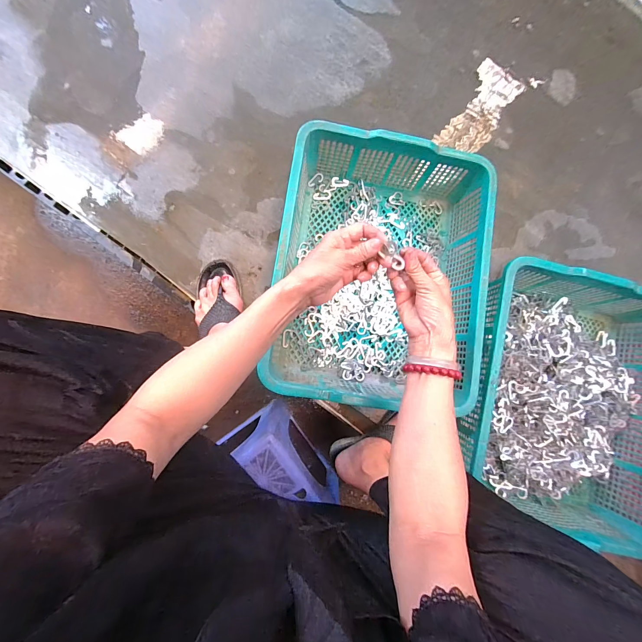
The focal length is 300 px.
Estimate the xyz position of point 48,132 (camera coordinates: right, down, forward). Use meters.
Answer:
(-0.558, -0.386, 0.610)

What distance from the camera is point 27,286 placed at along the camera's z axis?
726mm

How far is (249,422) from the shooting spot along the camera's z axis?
0.710m

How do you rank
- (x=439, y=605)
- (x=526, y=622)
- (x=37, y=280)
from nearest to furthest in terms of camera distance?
(x=439, y=605)
(x=526, y=622)
(x=37, y=280)

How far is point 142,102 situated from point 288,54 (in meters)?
0.337

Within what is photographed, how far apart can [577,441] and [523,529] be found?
414 millimetres

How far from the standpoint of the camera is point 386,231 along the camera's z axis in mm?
639

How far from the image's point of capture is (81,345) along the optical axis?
30.5cm

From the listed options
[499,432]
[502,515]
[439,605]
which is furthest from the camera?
[499,432]

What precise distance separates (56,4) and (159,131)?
1.225 feet

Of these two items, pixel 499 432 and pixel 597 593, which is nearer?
pixel 597 593

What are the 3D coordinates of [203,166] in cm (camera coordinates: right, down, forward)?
(-24.8, -32.4, 62.7)

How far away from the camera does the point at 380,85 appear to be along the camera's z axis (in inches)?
26.86

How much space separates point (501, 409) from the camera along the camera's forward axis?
0.602 m

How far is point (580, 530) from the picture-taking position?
0.557 meters

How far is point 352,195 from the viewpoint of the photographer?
641mm

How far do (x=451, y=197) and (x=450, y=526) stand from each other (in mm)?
604

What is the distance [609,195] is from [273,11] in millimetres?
895

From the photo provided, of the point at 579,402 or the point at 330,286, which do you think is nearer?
the point at 330,286

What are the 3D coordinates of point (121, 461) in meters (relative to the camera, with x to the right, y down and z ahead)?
(-0.147, 0.103, 0.219)

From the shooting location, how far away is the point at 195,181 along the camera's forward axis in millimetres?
625

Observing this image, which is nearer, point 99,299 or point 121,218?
point 121,218

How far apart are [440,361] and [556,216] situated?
0.593 m
